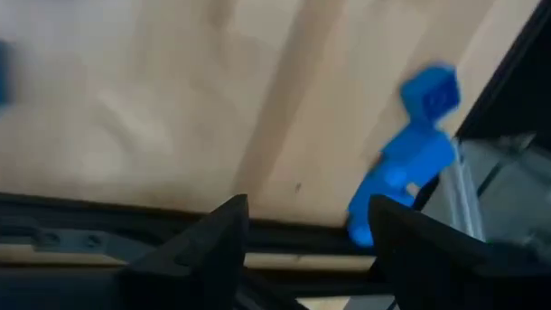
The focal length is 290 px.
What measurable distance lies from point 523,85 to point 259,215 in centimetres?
25.3

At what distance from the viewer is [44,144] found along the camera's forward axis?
16.3 centimetres

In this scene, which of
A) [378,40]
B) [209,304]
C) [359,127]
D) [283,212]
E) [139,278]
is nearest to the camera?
[139,278]

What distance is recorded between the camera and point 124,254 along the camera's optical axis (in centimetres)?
17.6

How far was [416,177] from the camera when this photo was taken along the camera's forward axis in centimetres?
22.1

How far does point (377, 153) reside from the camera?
0.790ft

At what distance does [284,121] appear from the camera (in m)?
0.200

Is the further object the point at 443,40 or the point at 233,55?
the point at 443,40

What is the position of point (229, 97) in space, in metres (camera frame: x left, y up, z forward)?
(0.028, 0.036, 0.181)

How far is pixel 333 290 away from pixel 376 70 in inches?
8.15

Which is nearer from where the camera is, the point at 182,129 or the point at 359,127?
the point at 182,129

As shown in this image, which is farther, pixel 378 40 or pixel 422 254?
pixel 378 40

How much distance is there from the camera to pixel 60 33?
0.141 meters

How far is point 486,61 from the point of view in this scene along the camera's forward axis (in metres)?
0.228

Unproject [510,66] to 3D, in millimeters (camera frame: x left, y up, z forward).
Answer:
(-192, 72, 234)

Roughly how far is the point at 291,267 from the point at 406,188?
0.120 meters

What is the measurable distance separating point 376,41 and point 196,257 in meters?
0.181

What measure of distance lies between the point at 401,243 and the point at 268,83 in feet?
0.432

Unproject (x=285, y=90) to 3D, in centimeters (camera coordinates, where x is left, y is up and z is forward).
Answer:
(-0.7, 4.1, 19.0)

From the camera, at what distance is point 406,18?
18.9 centimetres

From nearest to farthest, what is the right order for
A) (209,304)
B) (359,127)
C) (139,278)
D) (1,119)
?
(139,278), (209,304), (1,119), (359,127)

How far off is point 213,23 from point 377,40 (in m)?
0.105

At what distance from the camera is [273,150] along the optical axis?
0.686 feet
